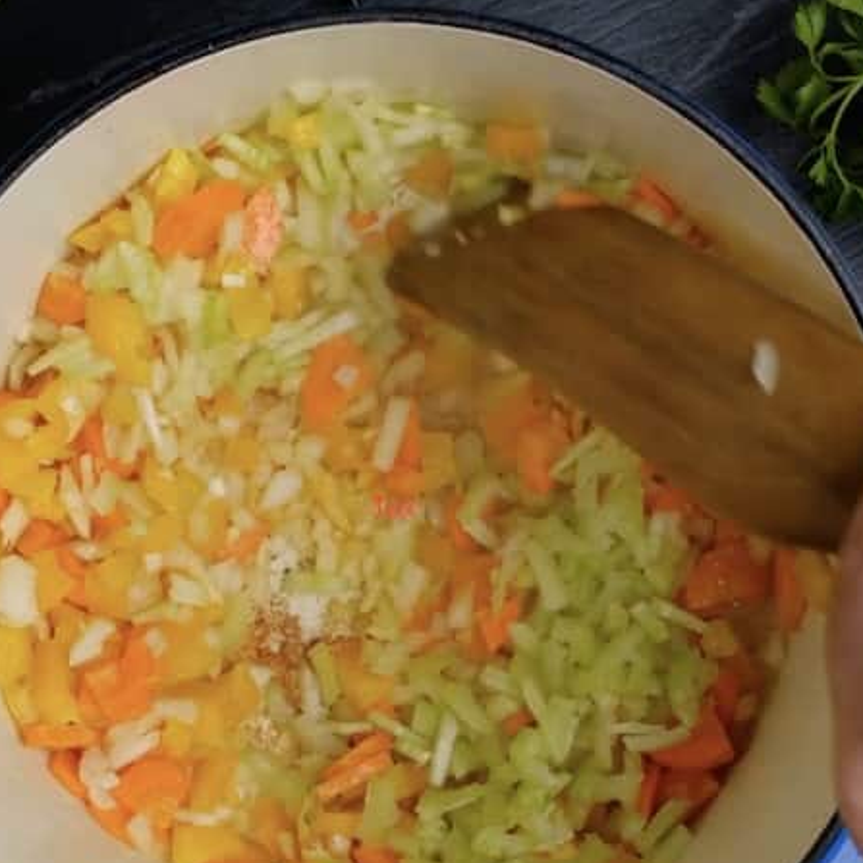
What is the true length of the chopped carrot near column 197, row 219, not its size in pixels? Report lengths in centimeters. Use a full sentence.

At full length, the chopped carrot near column 197, row 219 measures close to 2.8 centimetres.

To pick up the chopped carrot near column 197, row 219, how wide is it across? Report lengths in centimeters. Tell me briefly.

The chopped carrot near column 197, row 219 measures 1.6 centimetres across.

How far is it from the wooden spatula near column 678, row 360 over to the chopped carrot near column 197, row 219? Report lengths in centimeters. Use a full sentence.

From the wooden spatula near column 678, row 360 to the chopped carrot near column 197, row 219 it is 15.4 centimetres.

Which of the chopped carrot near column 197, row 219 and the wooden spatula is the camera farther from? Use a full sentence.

Of the chopped carrot near column 197, row 219 and the wooden spatula, the one farther from the camera is the chopped carrot.

